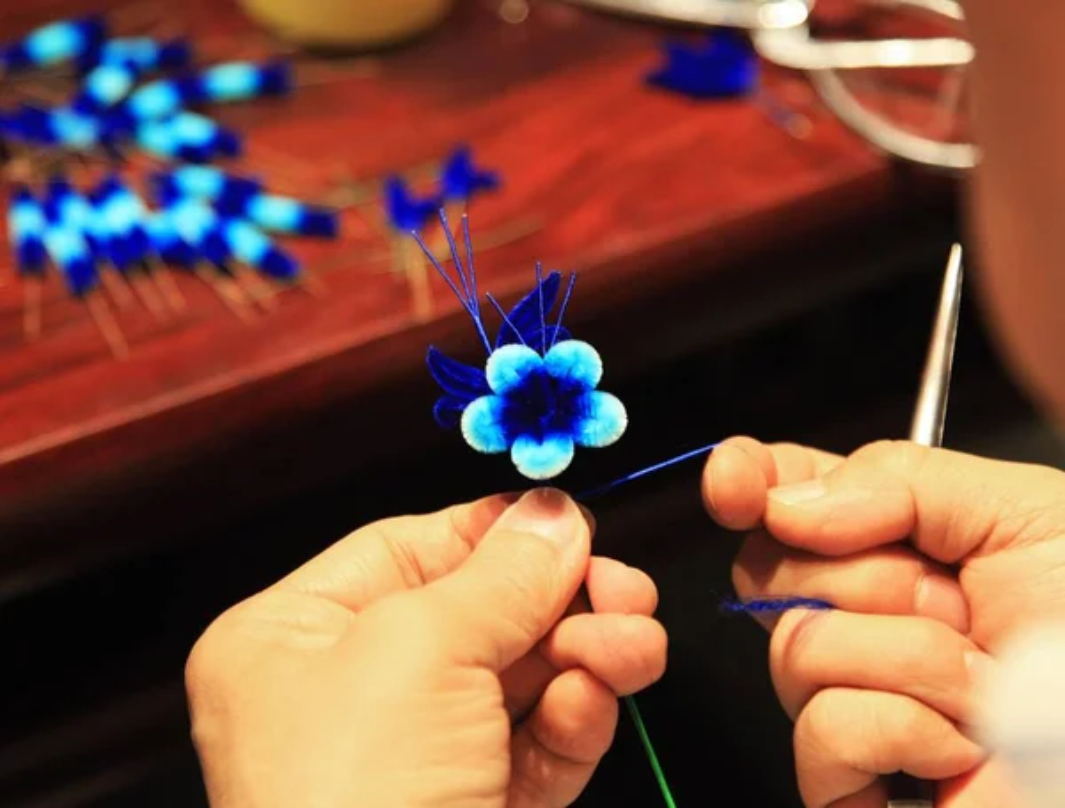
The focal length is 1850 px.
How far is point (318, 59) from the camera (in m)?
0.56
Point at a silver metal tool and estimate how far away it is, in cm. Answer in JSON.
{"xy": [939, 357], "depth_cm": 38.2}
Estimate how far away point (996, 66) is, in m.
0.30
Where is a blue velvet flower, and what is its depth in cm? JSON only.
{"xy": [526, 380], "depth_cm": 33.8}
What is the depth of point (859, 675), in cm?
36.3
